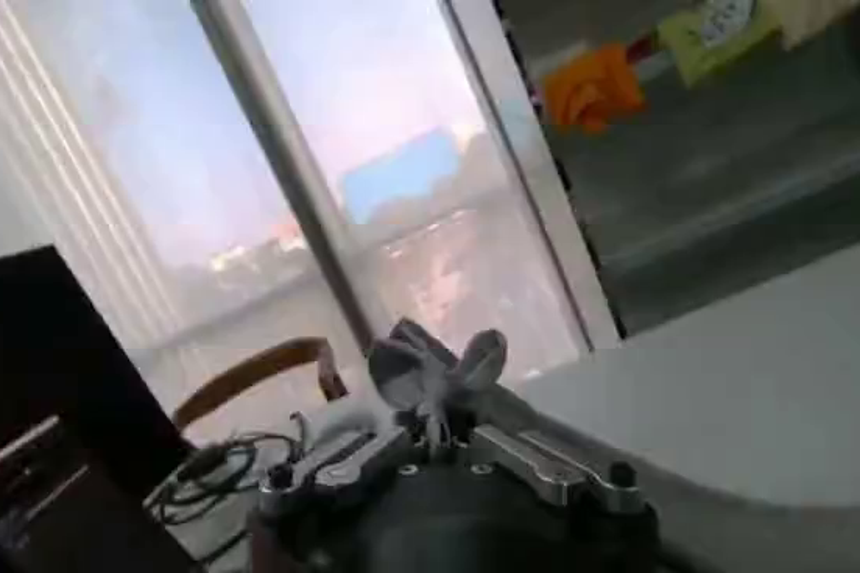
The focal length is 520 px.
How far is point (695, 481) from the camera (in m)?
0.38
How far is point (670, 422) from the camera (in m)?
0.46
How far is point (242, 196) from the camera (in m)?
1.80
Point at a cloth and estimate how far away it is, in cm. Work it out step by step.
Location: (594, 94)
Edge pixels: (578, 57), (605, 128)
Size in pixels = √((605 − 578)² + (128 − 57)²) = 76 px
Actual size ≈ 15.6 cm
Distance = focal length × actual size ÷ size in pixels = 520 × 15.6 ÷ 76 = 106.7 cm
